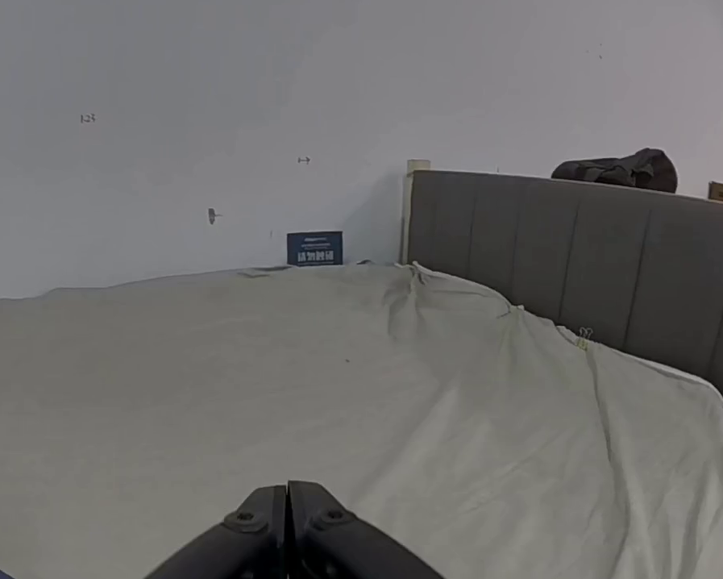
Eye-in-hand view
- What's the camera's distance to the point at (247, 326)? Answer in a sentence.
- The camera is separated from the point at (247, 326) by 83.6 centimeters.
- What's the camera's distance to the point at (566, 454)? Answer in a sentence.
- The camera is separated from the point at (566, 454) by 49.5 centimeters.
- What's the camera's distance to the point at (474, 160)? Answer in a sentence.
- The camera is separated from the point at (474, 160) by 153.7 centimeters.
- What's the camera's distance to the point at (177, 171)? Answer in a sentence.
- The camera is separated from the point at (177, 171) by 113.5 centimeters.
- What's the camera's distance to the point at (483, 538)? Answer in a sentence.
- The camera is separated from the point at (483, 538) by 37.6 centimeters.
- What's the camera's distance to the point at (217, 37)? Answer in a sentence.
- The camera is separated from the point at (217, 37) by 108.6 centimeters.
